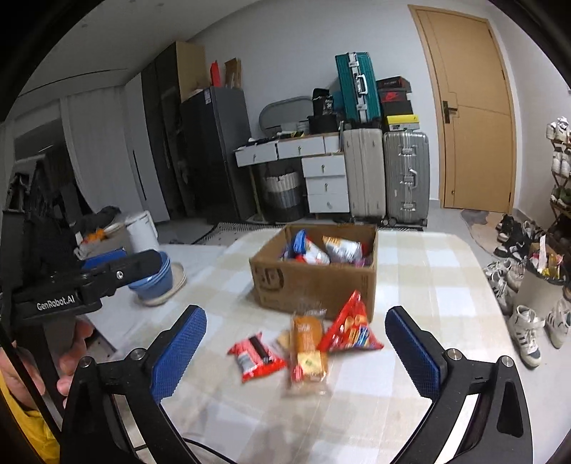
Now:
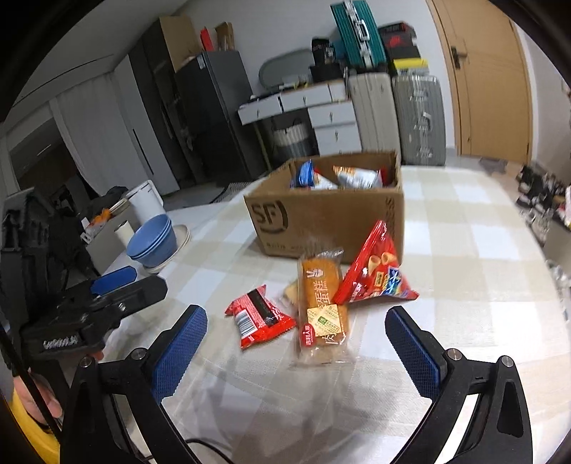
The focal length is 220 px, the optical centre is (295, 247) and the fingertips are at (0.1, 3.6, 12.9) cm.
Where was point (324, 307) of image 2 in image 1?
[310, 353]
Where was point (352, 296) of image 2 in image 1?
[331, 345]
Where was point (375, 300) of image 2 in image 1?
[348, 350]
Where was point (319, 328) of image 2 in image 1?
[306, 368]
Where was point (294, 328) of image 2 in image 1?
[285, 368]
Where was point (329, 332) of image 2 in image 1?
[313, 371]
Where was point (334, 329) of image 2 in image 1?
[317, 369]
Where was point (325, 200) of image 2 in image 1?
[315, 272]
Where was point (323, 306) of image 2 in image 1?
[310, 352]
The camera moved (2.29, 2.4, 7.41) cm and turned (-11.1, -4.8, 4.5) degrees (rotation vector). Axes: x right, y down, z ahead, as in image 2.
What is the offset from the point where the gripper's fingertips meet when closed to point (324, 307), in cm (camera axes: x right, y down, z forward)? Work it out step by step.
Same point in image 1: (310, 353)
Lens distortion: small
Corrected for the turn = (310, 353) rotated by (11.1, 4.8, -4.5) degrees = (333, 303)
Disparity in x = 333 - 324 = 9 px, too small to triangulate
Depth ≈ 20.5 cm
Right of the camera ≈ 2.8 cm
Down from the camera ≈ 5.8 cm
Offset = (right, down, depth) - fingertips = (2.8, 5.8, 20.5) - (0.1, 3.6, 12.9) = (2.7, 2.2, 7.6) cm
Between the fingers? no
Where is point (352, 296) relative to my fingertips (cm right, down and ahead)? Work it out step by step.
Same point in image 1: (331, 345)
Lens distortion: small
Corrected for the turn = (331, 345) rotated by (11.1, 4.8, -4.5) degrees = (353, 295)
Disparity in x = 353 - 352 = 1 px, too small to triangulate
Depth ≈ 20.0 cm
Right of the camera ≈ 5.4 cm
Down from the camera ≈ 4.6 cm
Offset = (right, down, depth) - fingertips = (5.4, 4.6, 20.0) - (0.1, 3.6, 12.9) = (5.3, 1.0, 7.1) cm
Between the fingers? no
